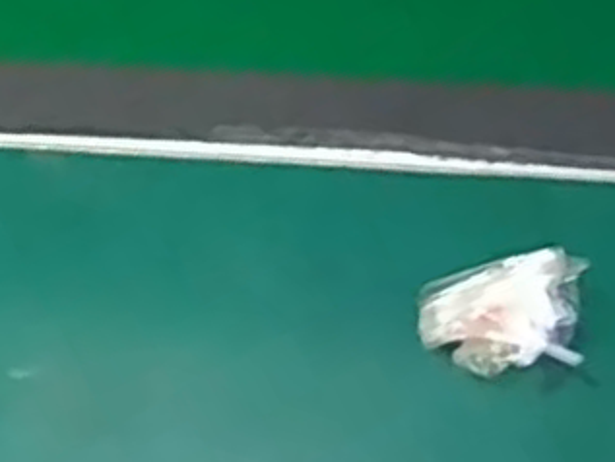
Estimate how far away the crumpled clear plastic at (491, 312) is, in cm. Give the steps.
Opposite edges: (416, 315), (579, 314)
Real span ≈ 6.2 cm
Apparent span = √((579 - 416)² + (315 - 314)²) = 163 px
Focal length ≈ 1200 px
Depth = focal length × real span / apparent span = 1200 × 6.2 / 163 = 45.6 cm
